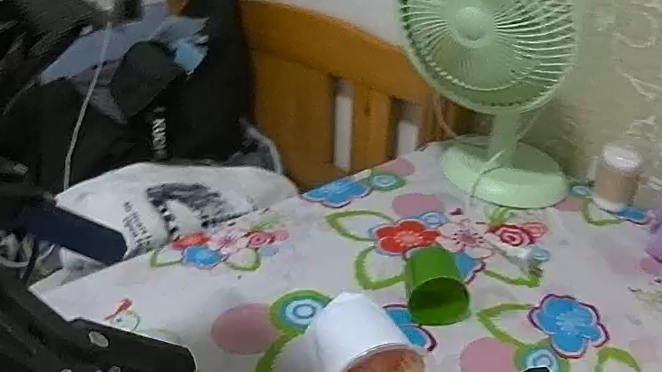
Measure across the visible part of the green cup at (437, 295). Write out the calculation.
Real size ≈ 7.0 cm
Edges: (433, 244), (440, 325)
Size in the image = √((440 - 433)² + (325 - 244)²) = 81 px
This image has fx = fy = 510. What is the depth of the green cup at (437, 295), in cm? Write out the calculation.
Depth = focal length × real size / size in the image = 510 × 7.0 / 81 = 44.1 cm
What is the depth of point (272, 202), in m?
0.846
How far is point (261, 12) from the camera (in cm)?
103.6
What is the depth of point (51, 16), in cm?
11.0
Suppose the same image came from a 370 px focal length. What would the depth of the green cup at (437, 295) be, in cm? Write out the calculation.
Depth = focal length × real size / size in the image = 370 × 7.0 / 81 = 32.0 cm
